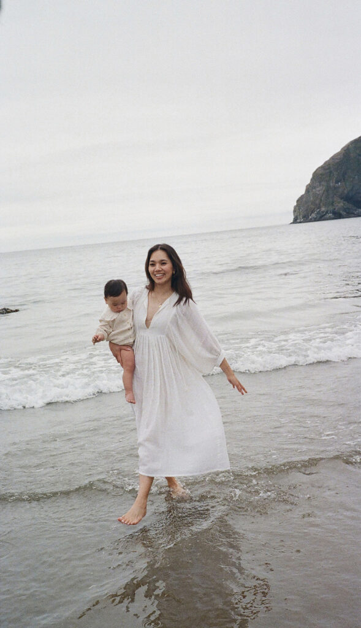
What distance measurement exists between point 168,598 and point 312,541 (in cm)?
101

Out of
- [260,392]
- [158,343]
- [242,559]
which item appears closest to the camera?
[242,559]

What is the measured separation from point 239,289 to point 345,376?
10.8 m

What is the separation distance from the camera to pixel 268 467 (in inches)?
171

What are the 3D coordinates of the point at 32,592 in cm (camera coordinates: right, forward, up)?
(-88, 293, -166)

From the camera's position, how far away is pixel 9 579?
3074mm

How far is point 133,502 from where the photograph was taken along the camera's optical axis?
157 inches

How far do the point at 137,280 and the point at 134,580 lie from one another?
22493mm

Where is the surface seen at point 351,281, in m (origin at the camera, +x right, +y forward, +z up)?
(5.74, 16.47, 1.08)

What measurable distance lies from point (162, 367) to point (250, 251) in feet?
124

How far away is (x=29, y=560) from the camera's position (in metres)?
3.26

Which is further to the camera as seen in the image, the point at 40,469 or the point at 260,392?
the point at 260,392

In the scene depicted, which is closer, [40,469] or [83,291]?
[40,469]

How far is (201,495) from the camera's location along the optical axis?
4.02m

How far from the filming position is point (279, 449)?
4695mm

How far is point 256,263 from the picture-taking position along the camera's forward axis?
28562 millimetres

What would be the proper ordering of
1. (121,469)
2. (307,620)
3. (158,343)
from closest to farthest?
(307,620), (158,343), (121,469)

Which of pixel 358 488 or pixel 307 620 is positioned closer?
pixel 307 620

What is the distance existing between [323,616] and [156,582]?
0.98 metres

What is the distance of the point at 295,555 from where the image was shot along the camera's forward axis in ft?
10.0

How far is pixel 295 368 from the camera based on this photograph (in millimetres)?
7574

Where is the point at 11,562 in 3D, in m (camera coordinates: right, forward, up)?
(-1.12, 3.25, -1.65)

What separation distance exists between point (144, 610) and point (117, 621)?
0.16 meters
